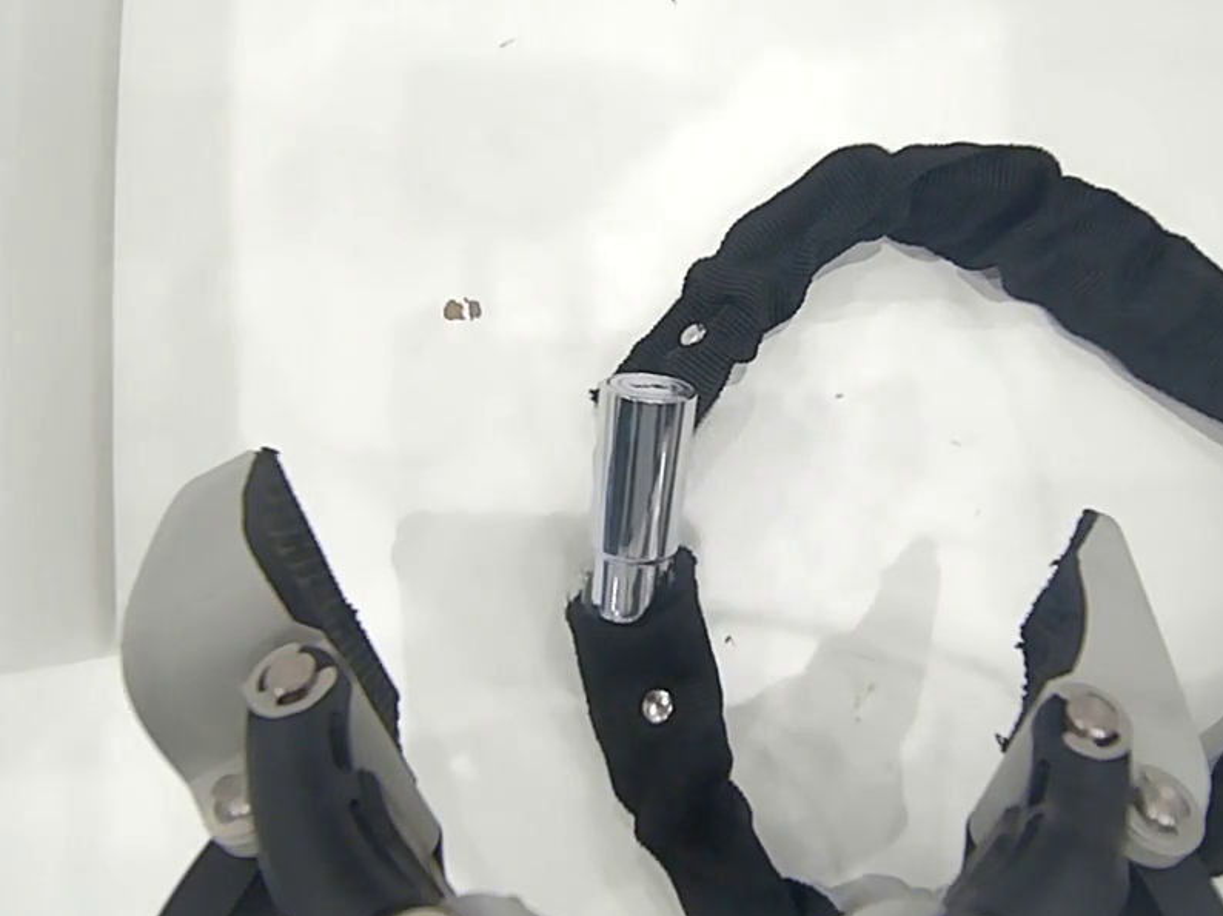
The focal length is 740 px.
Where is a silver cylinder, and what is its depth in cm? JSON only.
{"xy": [647, 417], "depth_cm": 14.0}
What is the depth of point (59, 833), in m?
0.162
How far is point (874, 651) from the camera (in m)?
0.174
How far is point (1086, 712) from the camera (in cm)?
8.5
